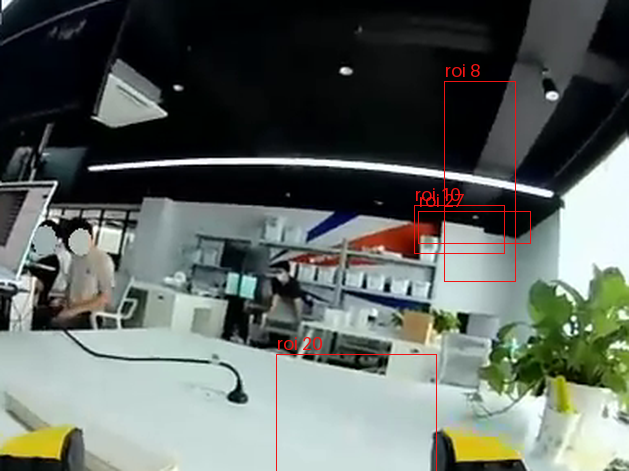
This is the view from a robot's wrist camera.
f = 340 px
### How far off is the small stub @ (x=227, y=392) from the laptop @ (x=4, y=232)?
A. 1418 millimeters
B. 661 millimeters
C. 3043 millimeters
B. 661 millimeters

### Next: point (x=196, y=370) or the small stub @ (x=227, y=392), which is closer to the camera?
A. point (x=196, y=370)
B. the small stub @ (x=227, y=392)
B. the small stub @ (x=227, y=392)

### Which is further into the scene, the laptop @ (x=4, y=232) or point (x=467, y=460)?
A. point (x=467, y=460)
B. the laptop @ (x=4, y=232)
B. the laptop @ (x=4, y=232)

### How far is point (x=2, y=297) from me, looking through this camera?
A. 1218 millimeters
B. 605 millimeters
B. 605 millimeters

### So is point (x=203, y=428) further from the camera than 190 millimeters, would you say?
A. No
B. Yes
B. Yes

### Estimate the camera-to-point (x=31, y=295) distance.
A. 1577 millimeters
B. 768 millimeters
A. 1577 millimeters

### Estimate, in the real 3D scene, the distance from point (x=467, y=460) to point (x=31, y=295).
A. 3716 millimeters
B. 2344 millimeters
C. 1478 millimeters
B. 2344 millimeters

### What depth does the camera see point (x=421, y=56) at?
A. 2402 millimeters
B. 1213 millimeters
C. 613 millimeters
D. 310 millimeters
A. 2402 millimeters

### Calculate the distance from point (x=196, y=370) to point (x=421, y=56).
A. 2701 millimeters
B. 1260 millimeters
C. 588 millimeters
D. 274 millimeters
A. 2701 millimeters

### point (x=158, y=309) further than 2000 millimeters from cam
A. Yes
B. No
A. Yes

